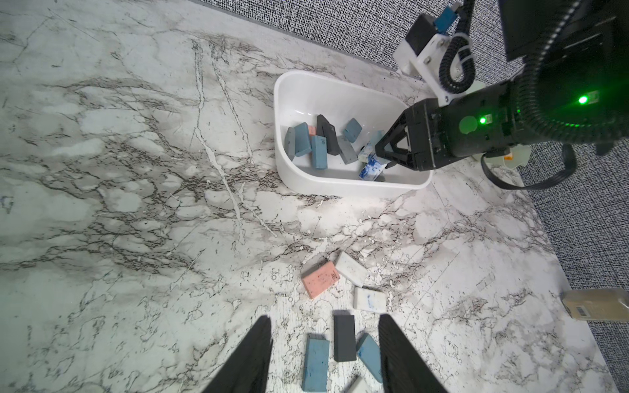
Is the white storage box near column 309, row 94 beyond where the jaws end up after a 30 inches advance along their pointing direction?
Answer:
No
Is the pink eraser near column 322, row 279 beyond where the jaws end up after a 10 inches advance along their pointing direction?
Answer:
No
Is the blue eraser near column 317, row 347 beyond where the jaws end up after a 2 inches advance along their pointing direction?
Answer:
Yes
gripper to the white storage box: go left or go right?
Answer:
Left
